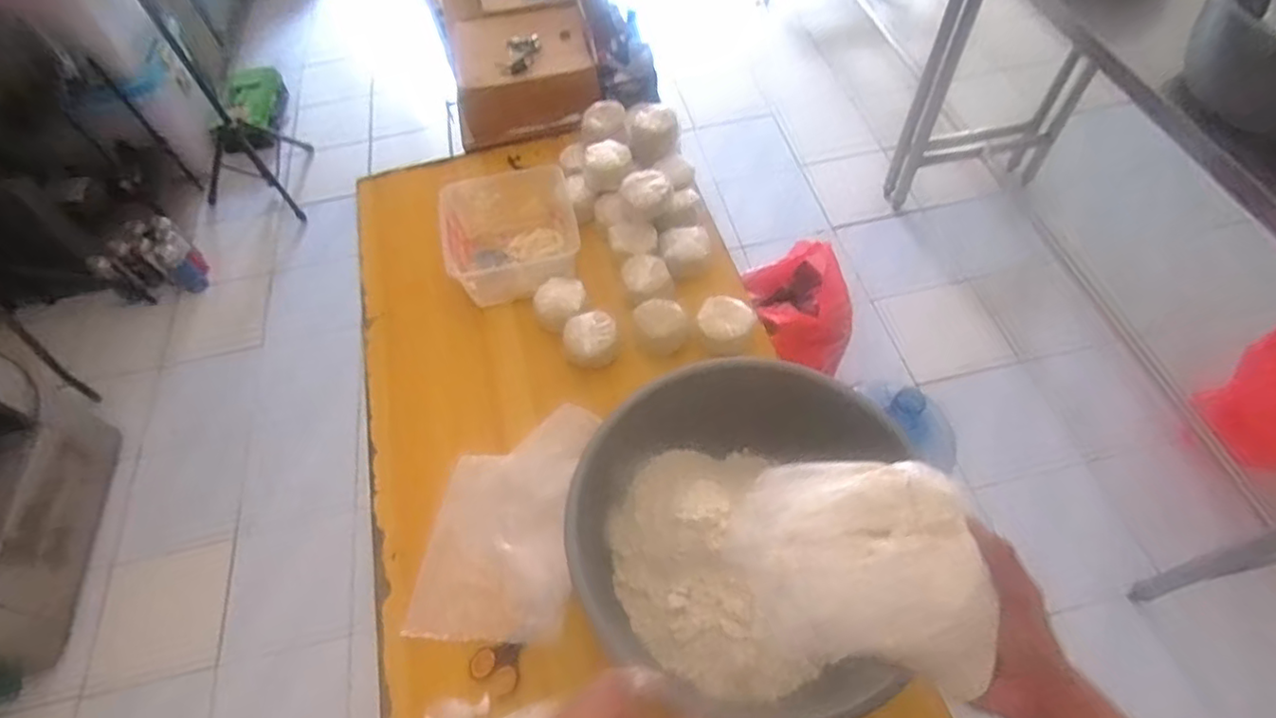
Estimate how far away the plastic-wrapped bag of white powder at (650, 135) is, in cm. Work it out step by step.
Endpoints: (650, 104), (650, 166)
Actual size ≈ 11.0 cm
Size in the image = 166 - 104 = 62 px
Focal length ≈ 640 px
Distance from the camera = focal length × actual size / size in the image = 640 × 11.0 / 62 = 113.5 cm
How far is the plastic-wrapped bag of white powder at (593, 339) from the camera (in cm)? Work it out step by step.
Endpoints: (590, 310), (590, 368)
Actual size ≈ 8.4 cm
Size in the image = 368 - 310 = 58 px
Distance from the camera = focal length × actual size / size in the image = 640 × 8.4 / 58 = 92.7 cm
